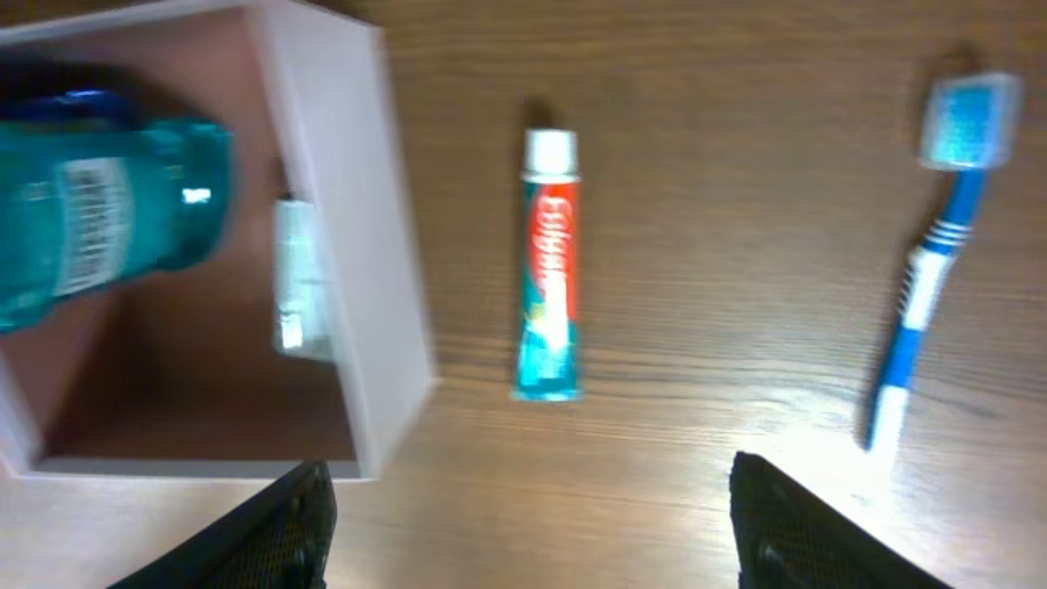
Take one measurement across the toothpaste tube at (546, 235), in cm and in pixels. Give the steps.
Actual size ≈ 14.2 cm
Opposite edges: (546, 130), (546, 400)
Apparent size = 400 − 130 = 270 px
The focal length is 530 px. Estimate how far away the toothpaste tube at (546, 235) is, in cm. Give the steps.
Depth = focal length × actual size / apparent size = 530 × 14.2 / 270 = 27.9 cm
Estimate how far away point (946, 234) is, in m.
0.240
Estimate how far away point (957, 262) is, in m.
0.246
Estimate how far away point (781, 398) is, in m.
0.282
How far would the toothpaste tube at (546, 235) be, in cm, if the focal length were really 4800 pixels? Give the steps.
Depth = focal length × actual size / apparent size = 4800 × 14.2 / 270 = 252.4 cm
